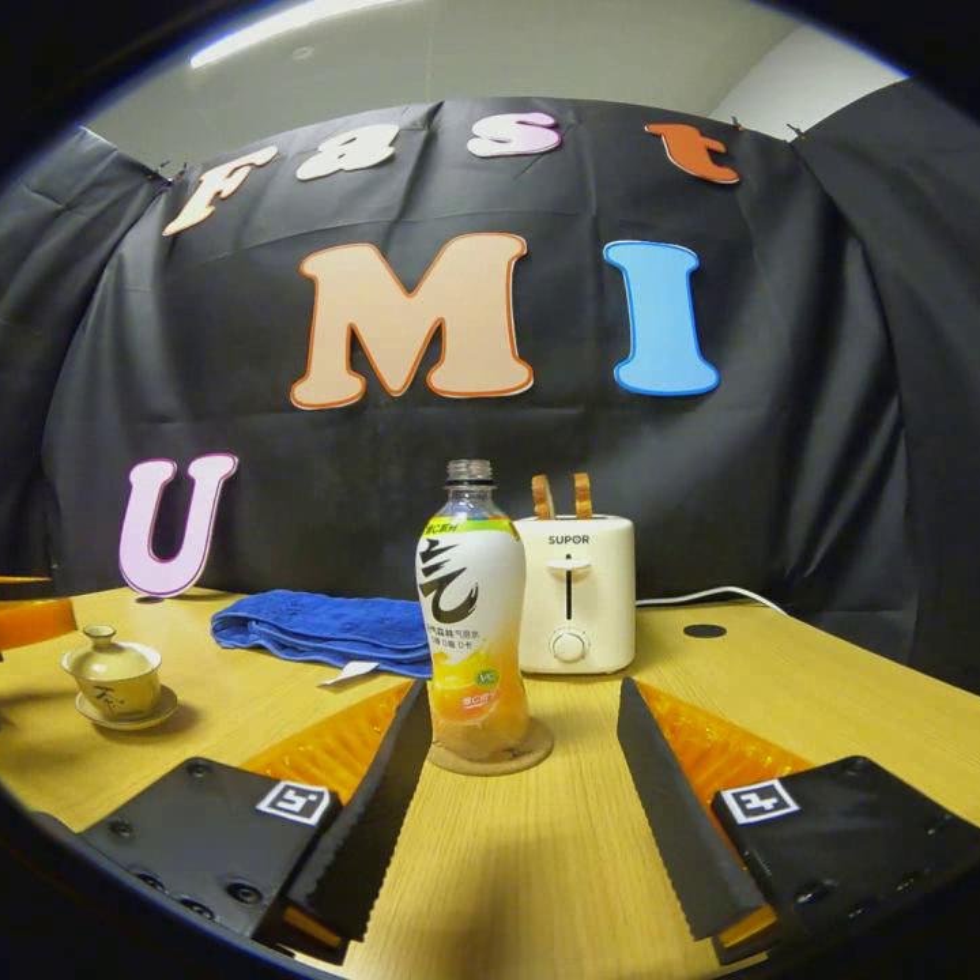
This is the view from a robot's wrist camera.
Question: 4cm wide hole, the bottle at pixel x=468, y=546 pass or not
(yes/no)
Answer: no

Question: Depth reading at the white toaster? Report lengths in centimetres.
Answer: 39.1

Question: Find the depth of the bottle at pixel x=468, y=546. Report lengths in centimetres.
Answer: 22.8

